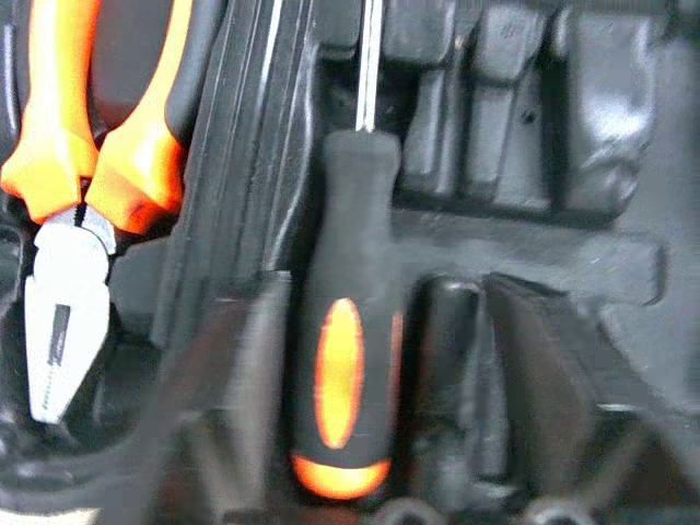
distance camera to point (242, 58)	0.105 m
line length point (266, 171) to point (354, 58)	0.037 m
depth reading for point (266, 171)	0.101 m
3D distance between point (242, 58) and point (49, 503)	0.111 m
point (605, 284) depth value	0.113 m
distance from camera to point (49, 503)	0.094 m
